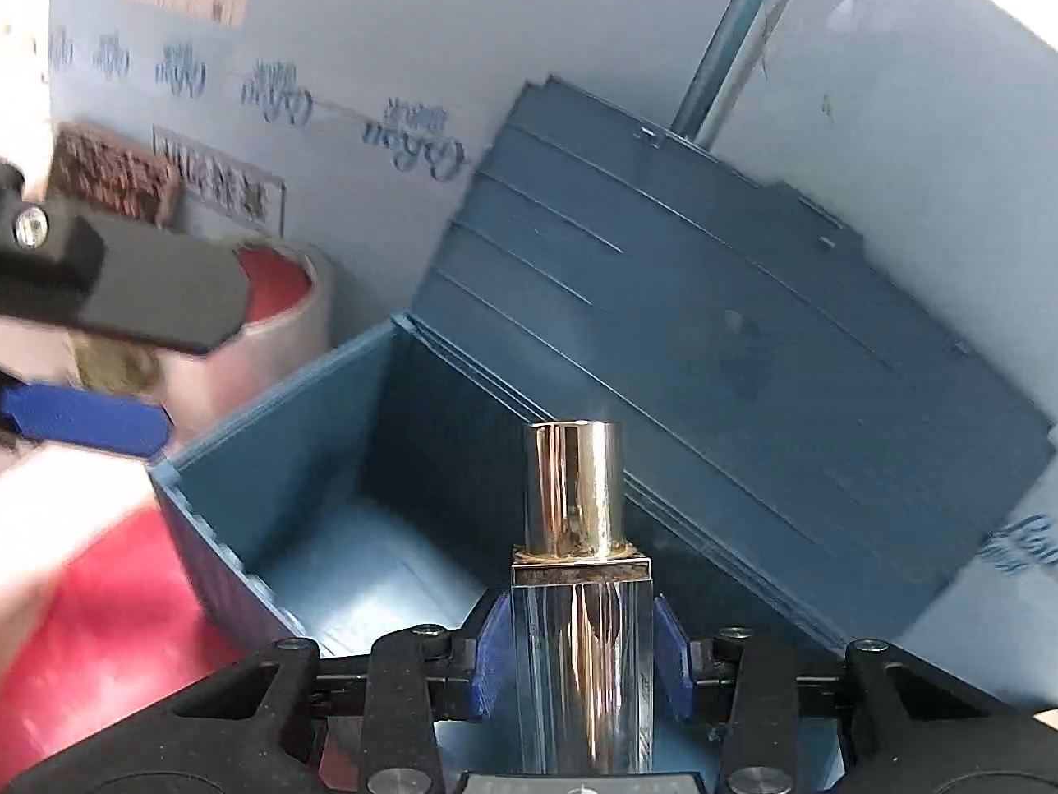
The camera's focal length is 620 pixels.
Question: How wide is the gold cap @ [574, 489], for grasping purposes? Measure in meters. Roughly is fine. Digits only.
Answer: 0.02

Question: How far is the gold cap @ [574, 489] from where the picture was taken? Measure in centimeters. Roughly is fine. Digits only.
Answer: 14

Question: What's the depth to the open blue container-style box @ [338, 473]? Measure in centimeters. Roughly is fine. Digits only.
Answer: 24

